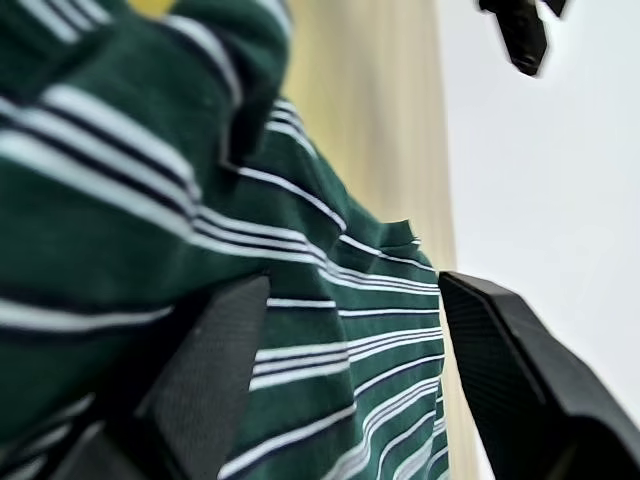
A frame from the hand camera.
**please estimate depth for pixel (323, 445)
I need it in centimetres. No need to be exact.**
13 centimetres

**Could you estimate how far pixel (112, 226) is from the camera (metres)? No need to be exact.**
0.07 metres

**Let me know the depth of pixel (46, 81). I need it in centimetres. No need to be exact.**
7 centimetres

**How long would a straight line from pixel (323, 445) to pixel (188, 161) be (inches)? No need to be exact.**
5 inches

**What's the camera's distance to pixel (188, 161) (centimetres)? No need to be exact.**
8 centimetres

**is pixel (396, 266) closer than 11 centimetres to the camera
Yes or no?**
no

